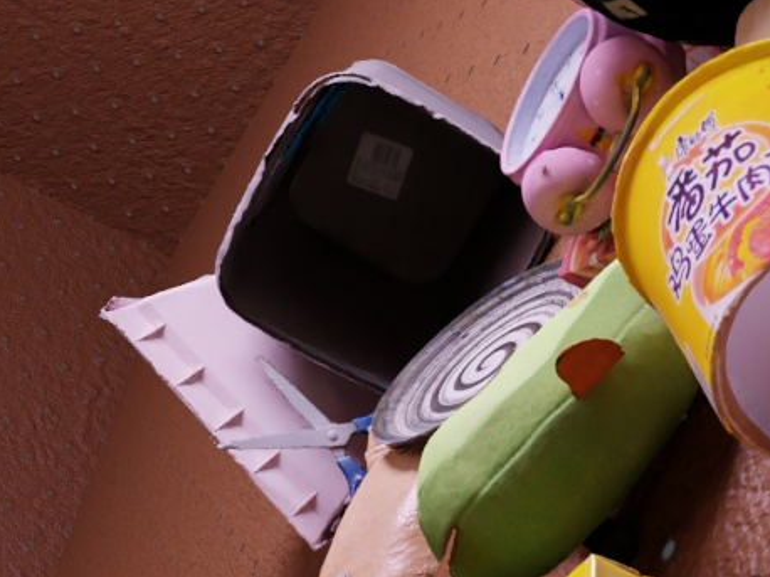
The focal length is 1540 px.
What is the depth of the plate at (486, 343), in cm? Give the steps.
Endpoints: (377, 442), (558, 263)
True size ~ 16.2 cm
Size in pixels = sqrt((558 - 377)**2 + (442 - 263)**2) = 255 px
Depth = focal length * true size / size in pixels = 1540 * 16.2 / 255 = 97.8 cm
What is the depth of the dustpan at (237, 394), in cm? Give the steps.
Endpoints: (109, 300), (328, 542)
True size ~ 24.9 cm
Size in pixels = sqrt((328 - 109)**2 + (542 - 300)**2) = 326 px
Depth = focal length * true size / size in pixels = 1540 * 24.9 / 326 = 117.6 cm
